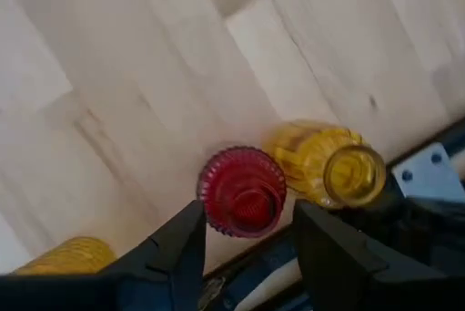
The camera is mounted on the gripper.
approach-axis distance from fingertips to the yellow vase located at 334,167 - 63 mm
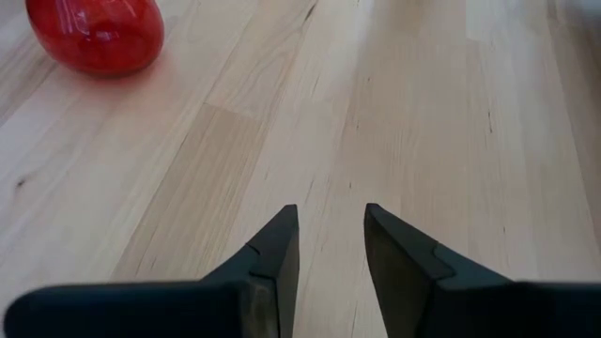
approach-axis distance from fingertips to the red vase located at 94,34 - 94 mm
